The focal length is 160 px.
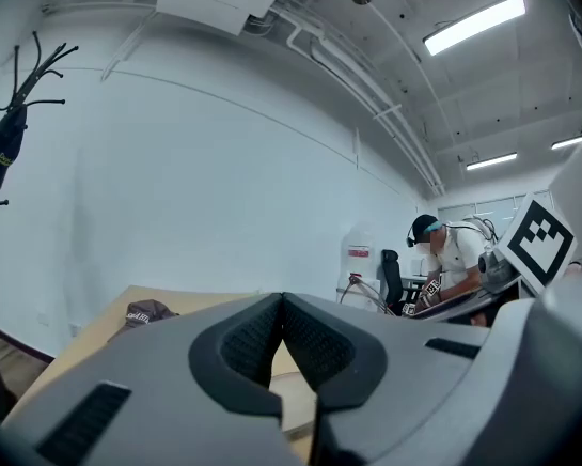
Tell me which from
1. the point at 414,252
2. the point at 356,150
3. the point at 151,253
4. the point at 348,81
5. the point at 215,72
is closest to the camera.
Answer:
the point at 151,253

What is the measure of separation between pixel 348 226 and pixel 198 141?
5.663ft

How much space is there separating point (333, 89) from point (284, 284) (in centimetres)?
281.2

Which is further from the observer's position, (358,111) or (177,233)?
(358,111)

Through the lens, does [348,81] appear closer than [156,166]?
No

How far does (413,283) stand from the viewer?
2.411 m

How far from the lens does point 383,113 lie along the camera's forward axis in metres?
1.728

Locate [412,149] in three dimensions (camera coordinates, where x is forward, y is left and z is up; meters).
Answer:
(2.360, -2.281, 1.487)

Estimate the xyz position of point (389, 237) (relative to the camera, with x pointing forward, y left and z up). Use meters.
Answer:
(2.488, -1.633, -0.106)

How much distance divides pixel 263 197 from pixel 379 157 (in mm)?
2404

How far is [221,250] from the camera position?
3.490ft

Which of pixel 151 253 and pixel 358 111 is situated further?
pixel 358 111

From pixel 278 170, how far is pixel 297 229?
21.57 inches

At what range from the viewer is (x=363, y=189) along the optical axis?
2088mm

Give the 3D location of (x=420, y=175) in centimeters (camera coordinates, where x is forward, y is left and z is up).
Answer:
(403.0, -398.2, 164.4)

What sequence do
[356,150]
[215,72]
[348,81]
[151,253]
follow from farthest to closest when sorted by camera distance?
1. [356,150]
2. [348,81]
3. [215,72]
4. [151,253]

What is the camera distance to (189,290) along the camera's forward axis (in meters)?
0.933

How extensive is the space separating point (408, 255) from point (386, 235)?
1.238m

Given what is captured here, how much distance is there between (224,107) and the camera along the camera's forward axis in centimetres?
105.9

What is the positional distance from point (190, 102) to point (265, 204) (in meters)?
1.054

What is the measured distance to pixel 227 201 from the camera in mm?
1095

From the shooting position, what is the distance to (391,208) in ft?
8.490

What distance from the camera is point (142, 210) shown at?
0.775m
